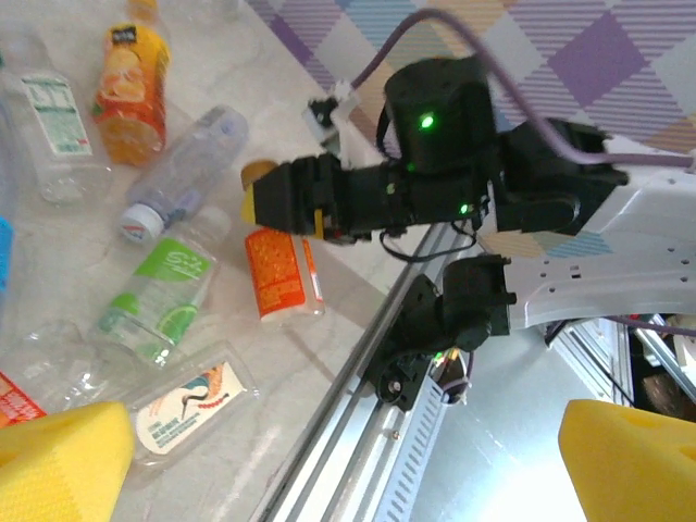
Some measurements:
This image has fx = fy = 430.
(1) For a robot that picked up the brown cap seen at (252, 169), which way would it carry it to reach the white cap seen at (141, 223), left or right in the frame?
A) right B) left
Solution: B) left
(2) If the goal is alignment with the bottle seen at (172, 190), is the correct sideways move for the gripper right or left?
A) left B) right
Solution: A) left
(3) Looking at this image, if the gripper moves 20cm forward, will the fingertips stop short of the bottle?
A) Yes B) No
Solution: A) Yes
